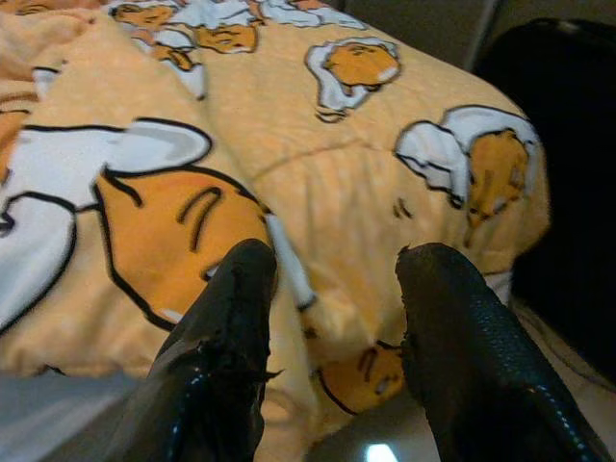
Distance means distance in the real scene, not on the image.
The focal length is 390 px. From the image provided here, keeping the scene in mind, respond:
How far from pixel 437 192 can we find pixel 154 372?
0.426 metres

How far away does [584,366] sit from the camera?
2.921ft

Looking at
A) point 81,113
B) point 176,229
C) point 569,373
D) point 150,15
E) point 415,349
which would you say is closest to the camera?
point 415,349

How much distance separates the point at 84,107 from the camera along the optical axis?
1.143ft

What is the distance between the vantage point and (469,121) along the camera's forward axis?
0.500 metres

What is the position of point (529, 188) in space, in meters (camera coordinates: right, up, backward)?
(0.324, 0.057, -0.563)

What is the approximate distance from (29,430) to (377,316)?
30.7 cm

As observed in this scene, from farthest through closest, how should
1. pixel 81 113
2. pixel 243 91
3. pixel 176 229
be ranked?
pixel 243 91 → pixel 81 113 → pixel 176 229

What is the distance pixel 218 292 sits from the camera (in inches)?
3.04

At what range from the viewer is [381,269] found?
0.409 metres

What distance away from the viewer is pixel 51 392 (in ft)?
0.950

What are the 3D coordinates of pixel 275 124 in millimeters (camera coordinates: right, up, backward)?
(-35, 114, -432)

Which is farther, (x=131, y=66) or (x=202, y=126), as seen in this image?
(x=131, y=66)

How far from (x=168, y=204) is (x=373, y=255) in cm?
21.6

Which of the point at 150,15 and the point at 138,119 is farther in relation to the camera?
the point at 150,15

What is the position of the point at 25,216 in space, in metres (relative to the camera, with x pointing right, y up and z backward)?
(-0.211, 0.008, -0.290)

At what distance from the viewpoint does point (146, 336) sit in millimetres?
249

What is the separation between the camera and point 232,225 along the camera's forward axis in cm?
27.4

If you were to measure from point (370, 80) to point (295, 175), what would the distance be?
22.5 cm

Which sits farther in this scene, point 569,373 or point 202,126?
point 569,373

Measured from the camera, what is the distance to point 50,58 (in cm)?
41.9

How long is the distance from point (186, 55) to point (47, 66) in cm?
16.5

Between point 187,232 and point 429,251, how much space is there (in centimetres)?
21.1
